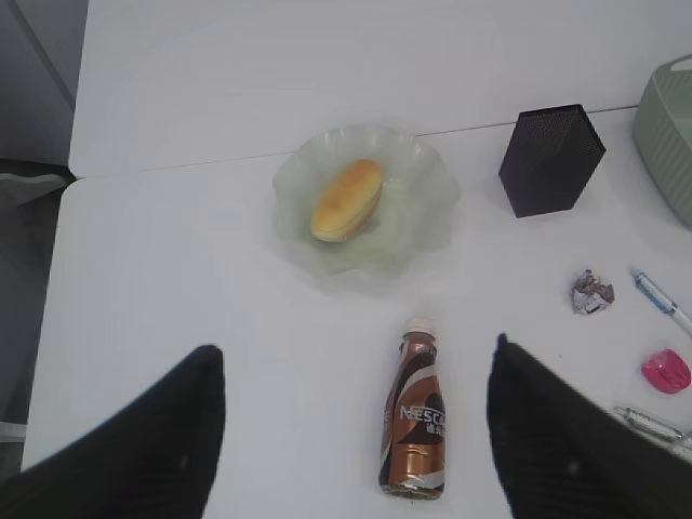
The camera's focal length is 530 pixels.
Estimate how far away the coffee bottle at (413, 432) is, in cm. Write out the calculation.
True span ≈ 16.6 cm
Endpoints: (411, 497), (417, 317)
Apparent span = √((417 - 411)² + (497 - 317)²) = 180 px
Distance from the camera = focal length × true span / apparent span = 530 × 16.6 / 180 = 48.9 cm
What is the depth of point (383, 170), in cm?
67.4
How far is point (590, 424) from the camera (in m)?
0.09
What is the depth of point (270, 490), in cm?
50.4
